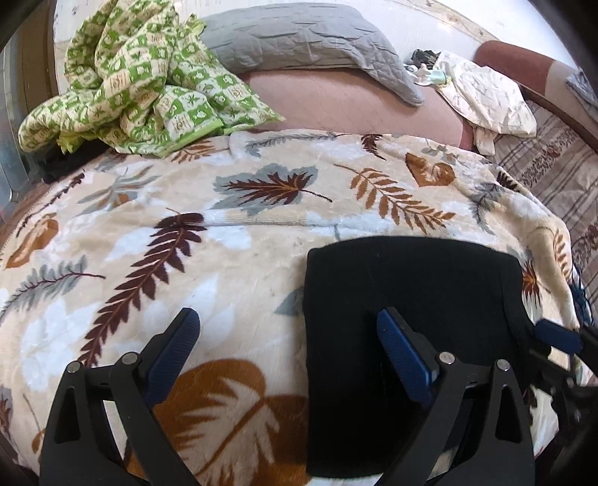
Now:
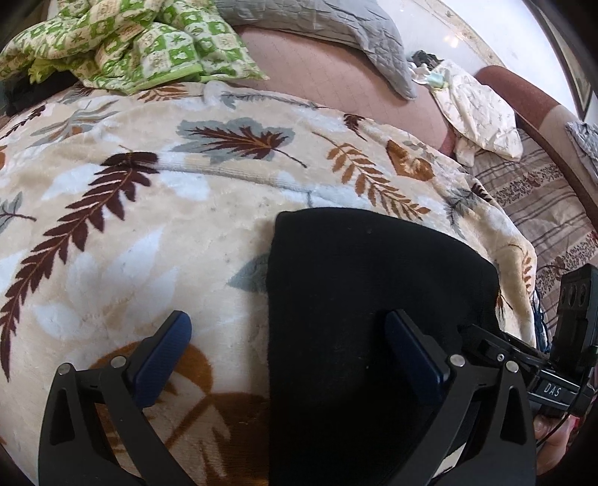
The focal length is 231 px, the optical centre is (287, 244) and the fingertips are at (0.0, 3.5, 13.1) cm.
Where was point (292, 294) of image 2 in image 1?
[324, 314]
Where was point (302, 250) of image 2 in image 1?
[330, 278]
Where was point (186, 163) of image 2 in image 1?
[227, 218]
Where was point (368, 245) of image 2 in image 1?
[386, 264]
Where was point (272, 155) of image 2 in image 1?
[300, 196]
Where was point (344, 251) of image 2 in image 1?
[365, 273]
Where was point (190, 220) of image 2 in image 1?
[238, 266]
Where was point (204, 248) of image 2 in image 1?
[252, 287]
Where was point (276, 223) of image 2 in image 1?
[307, 260]
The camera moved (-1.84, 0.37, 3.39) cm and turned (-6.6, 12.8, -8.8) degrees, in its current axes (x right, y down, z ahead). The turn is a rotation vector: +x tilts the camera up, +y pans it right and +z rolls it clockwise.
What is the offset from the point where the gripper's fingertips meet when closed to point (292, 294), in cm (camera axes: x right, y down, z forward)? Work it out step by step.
Same point in image 1: (324, 314)
Lens distortion: small
With the camera's turn undone = (324, 314) rotated by (6.6, -12.8, 8.8) degrees = (263, 286)
Parallax in x = 263 - 292 = -29 px
Pixels from centre = 263 - 287 = -24 px
Depth = (focal length * move right - pixels from centre * move ahead) / parallax = (231 * (-1.84) - (-24) * 3.39) / (-29) = (-425.04 - (-81.36)) / (-29) = -343.68 / (-29) = 11.9 cm
Right of the camera = (x - centre x) * depth / focal length = (292 - 287) * 11.9 / 231 = 0.3 cm
Down from the camera = (y - centre y) * depth / focal length = (294 - 244) * 11.9 / 231 = 2.6 cm
Offset = (right, down, depth) - fingertips = (0.3, 2.6, 11.9) - (0.0, 3.5, 13.1) = (0.3, -0.9, -1.2) cm
Would the fingertips close on that exact spot? maybe
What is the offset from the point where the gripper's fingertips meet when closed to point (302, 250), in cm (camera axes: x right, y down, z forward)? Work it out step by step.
Same point in image 1: (330, 278)
Lens distortion: small
With the camera's turn undone = (330, 278) rotated by (6.6, -12.8, 8.8) degrees = (274, 253)
Parallax in x = 274 - 302 = -28 px
Pixels from centre = 274 - 287 = -13 px
Depth = (focal length * move right - pixels from centre * move ahead) / parallax = (231 * (-1.84) - (-13) * 3.39) / (-28) = (-425.04 - (-44.07)) / (-28) = -380.97 / (-28) = 13.6 cm
Right of the camera = (x - centre x) * depth / focal length = (302 - 287) * 13.6 / 231 = 0.9 cm
Down from the camera = (y - centre y) * depth / focal length = (250 - 244) * 13.6 / 231 = 0.4 cm
Offset = (right, down, depth) - fingertips = (0.9, 0.4, 13.6) - (0.0, 3.5, 13.1) = (0.9, -3.1, 0.5) cm
Would the fingertips close on that exact spot? no
